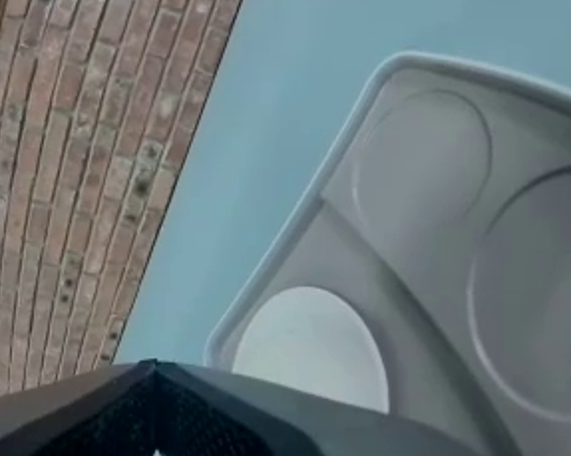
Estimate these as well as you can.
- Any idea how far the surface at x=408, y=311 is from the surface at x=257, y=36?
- roughly 55.6 cm
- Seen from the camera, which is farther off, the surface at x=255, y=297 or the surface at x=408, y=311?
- the surface at x=255, y=297
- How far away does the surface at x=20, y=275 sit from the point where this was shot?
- roughly 65.2 cm
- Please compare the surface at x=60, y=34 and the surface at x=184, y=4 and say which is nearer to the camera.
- the surface at x=60, y=34
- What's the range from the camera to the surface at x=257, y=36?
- roughly 53.6 cm
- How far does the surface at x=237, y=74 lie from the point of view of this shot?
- roughly 58.1 cm
